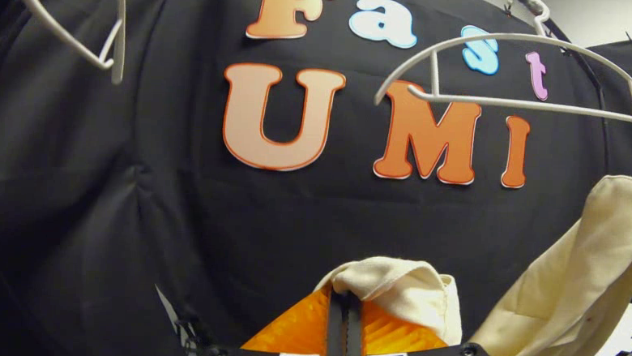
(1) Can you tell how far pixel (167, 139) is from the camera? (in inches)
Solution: 25.4
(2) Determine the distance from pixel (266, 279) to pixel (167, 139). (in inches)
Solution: 20.9
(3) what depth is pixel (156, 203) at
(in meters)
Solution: 0.634
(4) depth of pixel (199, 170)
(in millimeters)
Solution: 670
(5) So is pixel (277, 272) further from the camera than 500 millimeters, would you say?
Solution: yes
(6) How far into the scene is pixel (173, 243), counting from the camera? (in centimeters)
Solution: 65.8
